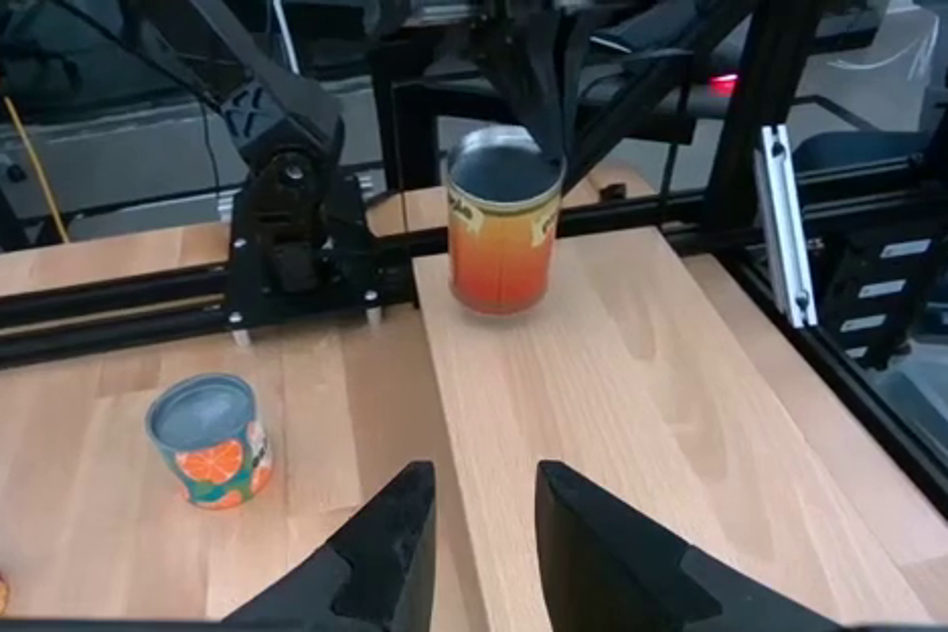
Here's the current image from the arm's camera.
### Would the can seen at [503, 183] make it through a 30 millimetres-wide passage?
No.

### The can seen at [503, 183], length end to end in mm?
The real-world length of the can seen at [503, 183] comes to approximately 112 millimetres.

